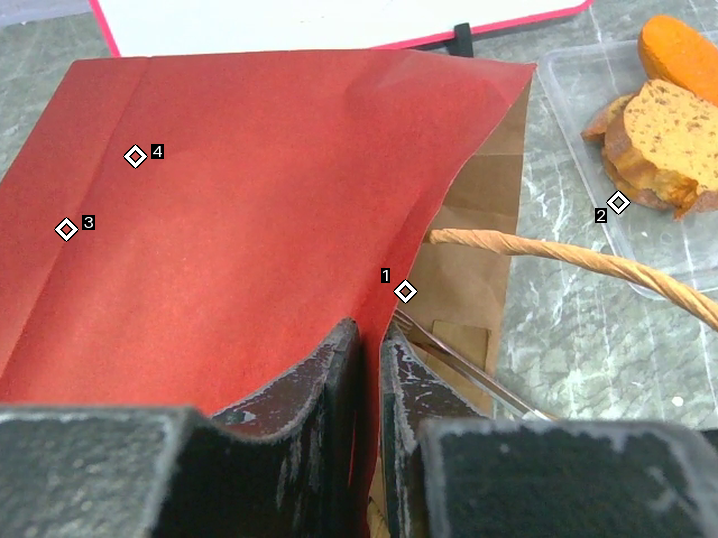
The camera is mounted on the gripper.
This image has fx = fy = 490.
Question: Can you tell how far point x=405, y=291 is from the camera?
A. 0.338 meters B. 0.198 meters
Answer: A

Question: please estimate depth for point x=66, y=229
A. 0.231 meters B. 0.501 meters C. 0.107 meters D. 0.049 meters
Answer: A

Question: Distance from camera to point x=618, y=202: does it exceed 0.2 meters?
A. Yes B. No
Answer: A

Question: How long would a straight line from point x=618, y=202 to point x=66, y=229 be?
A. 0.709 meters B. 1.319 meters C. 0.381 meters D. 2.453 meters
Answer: C

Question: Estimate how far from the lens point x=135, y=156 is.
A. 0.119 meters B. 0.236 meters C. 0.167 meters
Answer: B

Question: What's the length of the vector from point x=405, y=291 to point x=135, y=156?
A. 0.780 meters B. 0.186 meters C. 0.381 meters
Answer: B

